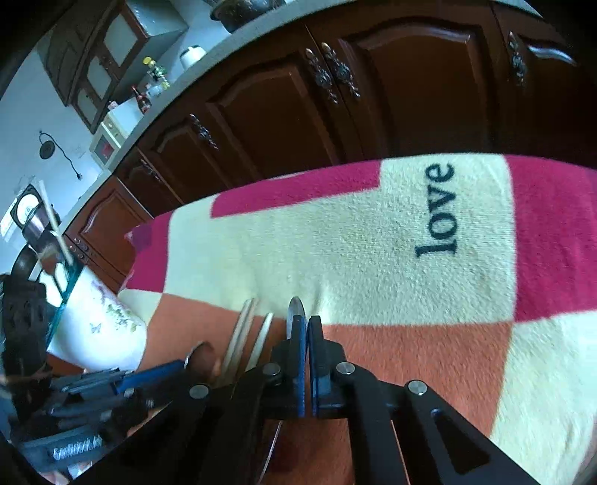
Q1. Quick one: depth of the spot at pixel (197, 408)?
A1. Somewhere near 5.7 cm.

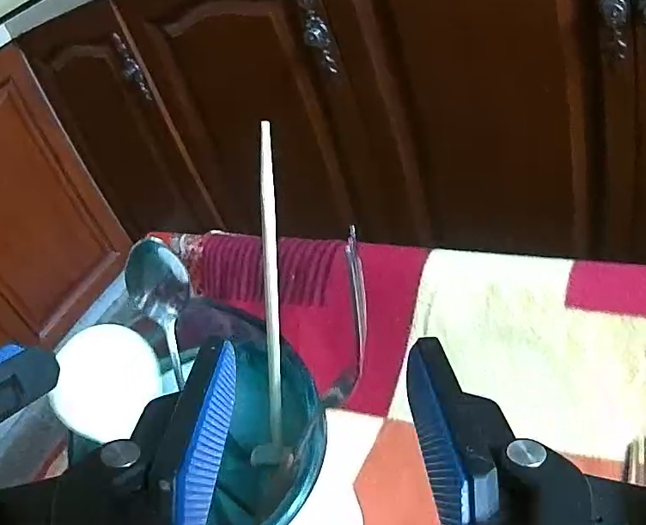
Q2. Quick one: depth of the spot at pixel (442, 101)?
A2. Somewhere near 69.4 cm.

